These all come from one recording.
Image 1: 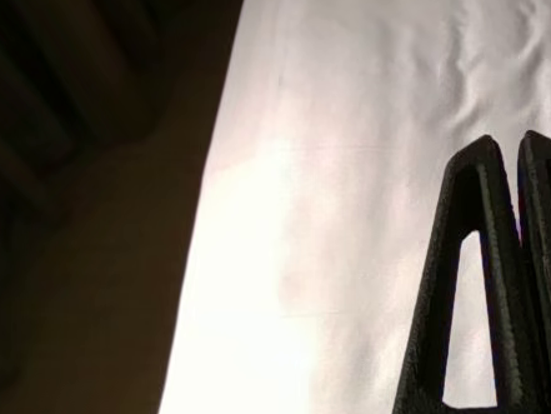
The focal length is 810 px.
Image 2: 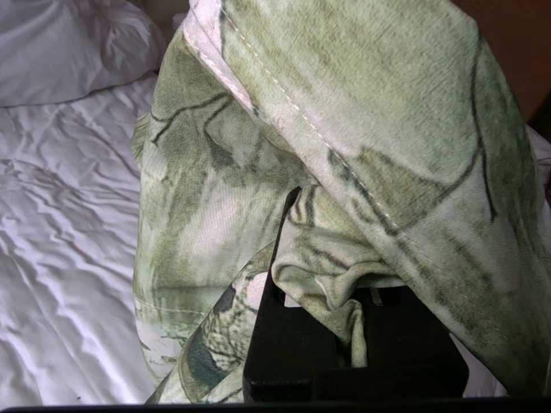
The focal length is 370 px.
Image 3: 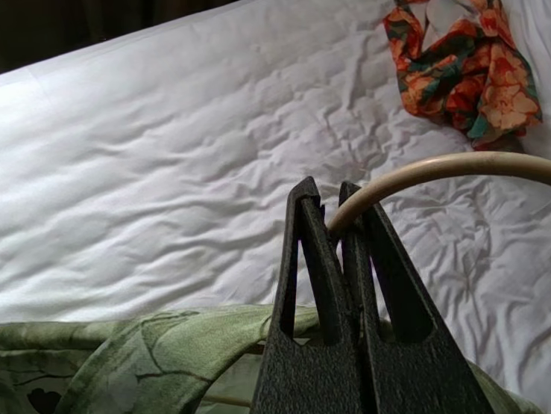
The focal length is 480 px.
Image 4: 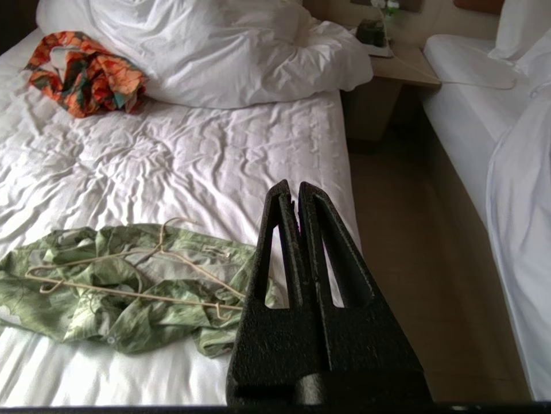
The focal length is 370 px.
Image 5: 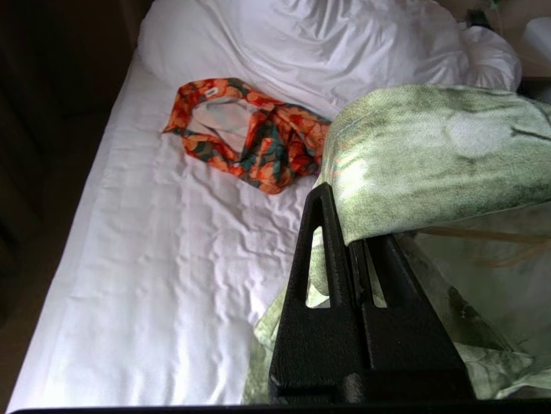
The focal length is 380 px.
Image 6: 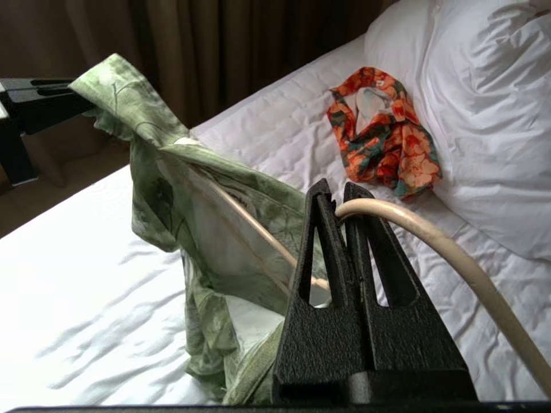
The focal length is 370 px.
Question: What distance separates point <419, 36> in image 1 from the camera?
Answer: 2.5 feet

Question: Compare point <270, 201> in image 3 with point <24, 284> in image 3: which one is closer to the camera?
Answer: Point <24, 284> in image 3

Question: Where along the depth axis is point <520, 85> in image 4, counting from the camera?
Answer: 5.0 feet

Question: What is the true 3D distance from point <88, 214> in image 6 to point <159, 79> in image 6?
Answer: 2.9 feet

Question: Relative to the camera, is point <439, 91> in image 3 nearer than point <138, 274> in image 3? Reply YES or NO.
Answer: NO

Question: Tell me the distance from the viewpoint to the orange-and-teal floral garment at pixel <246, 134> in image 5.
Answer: 2.8 feet

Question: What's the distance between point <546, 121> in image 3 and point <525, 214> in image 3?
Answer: 0.6 feet

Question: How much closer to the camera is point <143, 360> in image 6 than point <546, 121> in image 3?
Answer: 0.4 feet

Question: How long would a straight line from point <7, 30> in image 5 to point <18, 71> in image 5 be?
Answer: 0.5 feet

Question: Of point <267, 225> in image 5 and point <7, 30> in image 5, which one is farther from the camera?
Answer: Point <7, 30> in image 5

